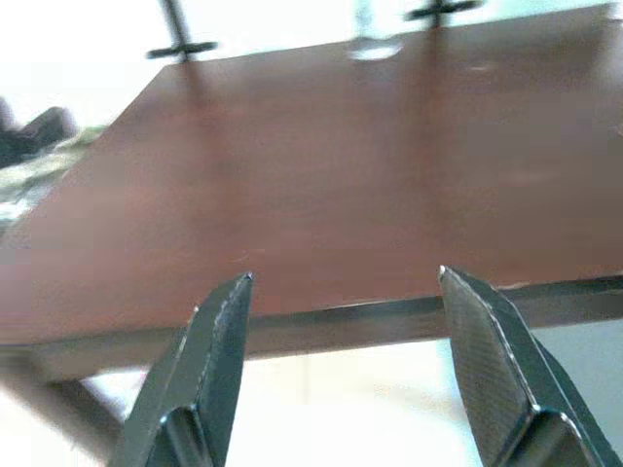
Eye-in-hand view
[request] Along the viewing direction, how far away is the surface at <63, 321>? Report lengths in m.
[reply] 0.31 meters.
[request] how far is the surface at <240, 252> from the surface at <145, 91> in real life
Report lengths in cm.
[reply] 61 centimeters.
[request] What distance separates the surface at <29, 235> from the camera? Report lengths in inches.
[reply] 16 inches.
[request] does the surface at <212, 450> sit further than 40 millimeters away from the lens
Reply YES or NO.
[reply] YES.
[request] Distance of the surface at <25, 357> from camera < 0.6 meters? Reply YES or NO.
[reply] YES.
